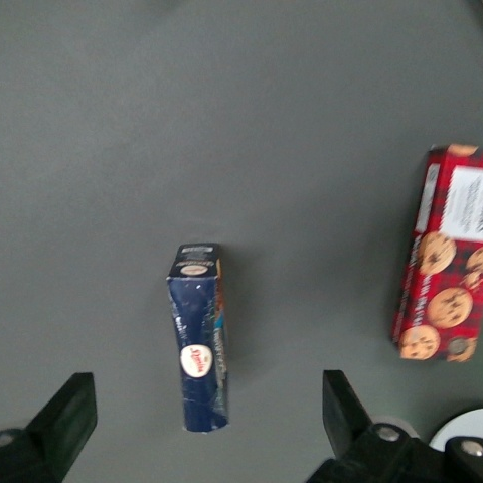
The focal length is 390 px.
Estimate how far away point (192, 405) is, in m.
0.34
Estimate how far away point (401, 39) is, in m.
0.39
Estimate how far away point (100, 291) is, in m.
0.43
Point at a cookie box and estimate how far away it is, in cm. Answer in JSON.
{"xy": [198, 336], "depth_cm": 32.6}
